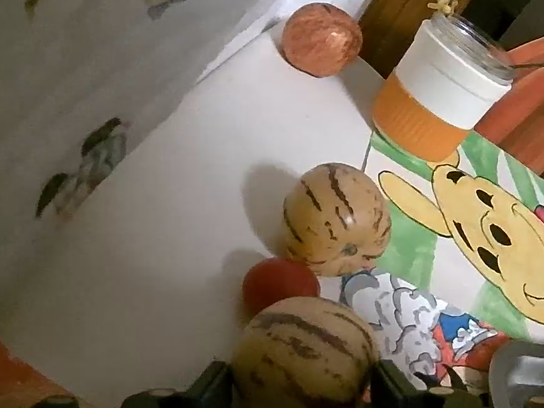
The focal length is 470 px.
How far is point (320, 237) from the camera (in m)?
0.199
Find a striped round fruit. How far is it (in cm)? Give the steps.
Position in the image: (301, 361)
Edges: (237, 344), (366, 386)
Span in pixels = sqrt((366 - 237)^2 + (386 - 344)^2) = 136 px
Actual span ≈ 4.3 cm
Depth = focal length * actual span / span in pixels = 470 * 4.3 / 136 = 14.9 cm
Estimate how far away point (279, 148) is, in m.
0.279
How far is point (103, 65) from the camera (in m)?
0.102
